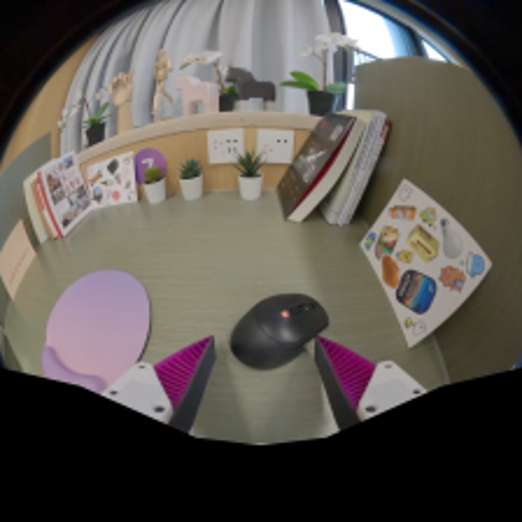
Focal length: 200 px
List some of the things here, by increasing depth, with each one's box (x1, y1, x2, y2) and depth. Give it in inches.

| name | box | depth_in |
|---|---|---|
| black computer mouse | [231, 294, 329, 368] | 7.0 |
| book | [338, 119, 392, 226] | 12.6 |
| book | [277, 112, 366, 221] | 13.0 |
| book | [319, 110, 387, 224] | 14.6 |
| small potted succulent | [233, 151, 266, 200] | 17.1 |
| white power outlet | [207, 128, 245, 163] | 17.1 |
| small potted succulent | [144, 165, 165, 205] | 17.2 |
| small potted succulent | [179, 158, 203, 200] | 17.3 |
| white power outlet | [256, 130, 294, 163] | 17.4 |
| book | [86, 151, 137, 207] | 17.7 |

